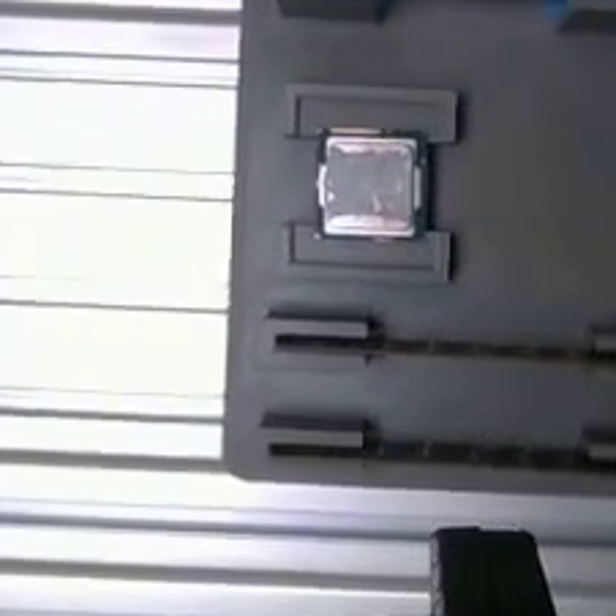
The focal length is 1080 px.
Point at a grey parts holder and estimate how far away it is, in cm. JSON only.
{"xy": [573, 339], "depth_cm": 36.8}
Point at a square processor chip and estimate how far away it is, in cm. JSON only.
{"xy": [372, 170], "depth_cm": 35.5}
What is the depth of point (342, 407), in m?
0.368
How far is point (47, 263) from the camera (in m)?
0.376
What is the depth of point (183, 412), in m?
0.379
